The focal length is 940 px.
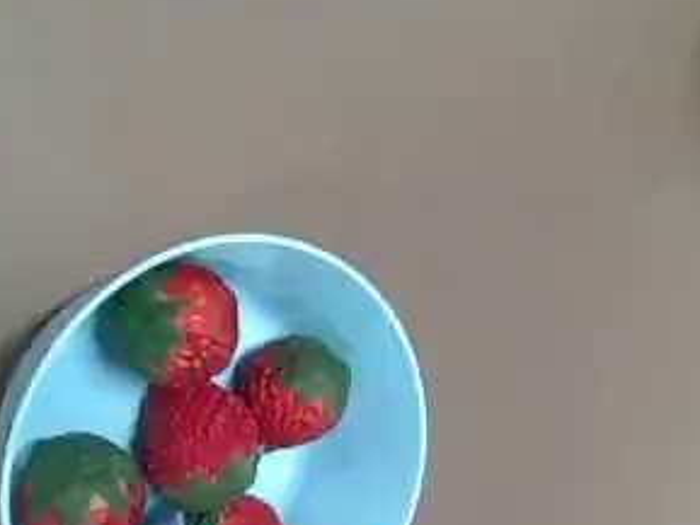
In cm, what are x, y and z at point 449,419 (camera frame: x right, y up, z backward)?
(3.6, -5.7, -33.3)

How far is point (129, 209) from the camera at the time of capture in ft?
0.861

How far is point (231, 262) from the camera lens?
248mm

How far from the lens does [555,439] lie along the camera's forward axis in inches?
14.45

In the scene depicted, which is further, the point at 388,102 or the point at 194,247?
the point at 388,102

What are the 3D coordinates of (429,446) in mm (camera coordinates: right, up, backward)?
(28, -66, -328)

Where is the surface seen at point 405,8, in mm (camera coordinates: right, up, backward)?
(18, 82, -319)

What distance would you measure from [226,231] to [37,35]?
0.072 m

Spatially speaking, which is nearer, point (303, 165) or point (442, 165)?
point (303, 165)

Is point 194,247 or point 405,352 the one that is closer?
point 194,247

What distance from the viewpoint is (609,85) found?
1.245 feet

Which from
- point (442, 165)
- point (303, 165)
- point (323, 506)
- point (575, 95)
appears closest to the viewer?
point (323, 506)

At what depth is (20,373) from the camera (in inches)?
8.60

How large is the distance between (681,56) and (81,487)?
31.1cm

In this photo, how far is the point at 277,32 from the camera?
0.950 ft

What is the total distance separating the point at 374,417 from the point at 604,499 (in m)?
0.164

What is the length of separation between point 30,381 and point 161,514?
0.213 feet

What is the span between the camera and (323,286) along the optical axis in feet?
0.826

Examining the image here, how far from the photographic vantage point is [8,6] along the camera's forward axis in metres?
0.244

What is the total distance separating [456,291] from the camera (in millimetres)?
334

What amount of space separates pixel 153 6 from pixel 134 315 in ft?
0.297

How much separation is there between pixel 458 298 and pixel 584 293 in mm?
68

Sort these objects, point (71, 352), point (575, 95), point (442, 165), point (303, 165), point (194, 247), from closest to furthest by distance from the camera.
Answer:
point (194, 247), point (71, 352), point (303, 165), point (442, 165), point (575, 95)
